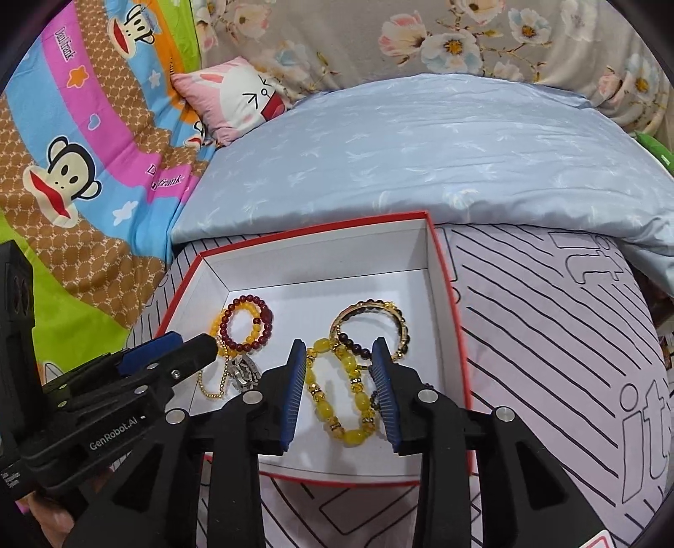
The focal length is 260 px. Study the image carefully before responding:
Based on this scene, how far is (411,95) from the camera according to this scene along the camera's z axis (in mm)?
584

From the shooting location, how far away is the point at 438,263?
0.556 feet

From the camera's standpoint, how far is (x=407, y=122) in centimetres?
43.3

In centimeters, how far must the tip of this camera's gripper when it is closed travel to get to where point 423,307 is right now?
10.9

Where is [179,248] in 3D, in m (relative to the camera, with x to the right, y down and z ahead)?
(-0.291, -0.065, 0.413)

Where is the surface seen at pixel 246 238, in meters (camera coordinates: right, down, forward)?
(-0.131, -0.064, 0.350)

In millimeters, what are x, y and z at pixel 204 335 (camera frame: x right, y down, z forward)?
(-81, 31, 140)

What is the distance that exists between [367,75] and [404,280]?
91.3 centimetres

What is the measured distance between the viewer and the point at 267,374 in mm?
93

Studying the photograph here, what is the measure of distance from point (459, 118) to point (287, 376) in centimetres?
55.5

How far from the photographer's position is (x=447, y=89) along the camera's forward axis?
588 millimetres

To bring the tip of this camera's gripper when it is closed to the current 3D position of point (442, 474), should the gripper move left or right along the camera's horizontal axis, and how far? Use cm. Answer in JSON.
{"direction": "right", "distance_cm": 2.4}

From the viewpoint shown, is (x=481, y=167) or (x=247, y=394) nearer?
(x=247, y=394)

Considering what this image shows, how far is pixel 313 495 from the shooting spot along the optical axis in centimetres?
13.3

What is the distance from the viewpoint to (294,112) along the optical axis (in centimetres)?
74.8

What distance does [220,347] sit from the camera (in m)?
0.231

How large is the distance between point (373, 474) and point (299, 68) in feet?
3.700

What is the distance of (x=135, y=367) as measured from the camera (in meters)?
0.133

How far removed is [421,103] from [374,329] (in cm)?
61.5

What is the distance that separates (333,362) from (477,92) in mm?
826

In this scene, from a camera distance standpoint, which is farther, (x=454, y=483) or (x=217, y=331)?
(x=217, y=331)

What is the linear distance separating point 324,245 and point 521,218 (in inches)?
8.28

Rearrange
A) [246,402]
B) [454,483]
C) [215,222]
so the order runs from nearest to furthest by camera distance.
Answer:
[454,483], [246,402], [215,222]

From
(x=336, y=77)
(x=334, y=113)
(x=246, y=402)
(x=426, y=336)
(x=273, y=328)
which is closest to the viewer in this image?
(x=246, y=402)

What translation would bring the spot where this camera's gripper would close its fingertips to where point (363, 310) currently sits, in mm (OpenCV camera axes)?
(20, -14, 92)

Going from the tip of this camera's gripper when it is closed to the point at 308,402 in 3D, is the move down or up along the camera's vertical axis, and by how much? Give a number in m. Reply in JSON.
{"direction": "down", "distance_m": 0.052}

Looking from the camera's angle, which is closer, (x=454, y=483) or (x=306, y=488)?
(x=454, y=483)
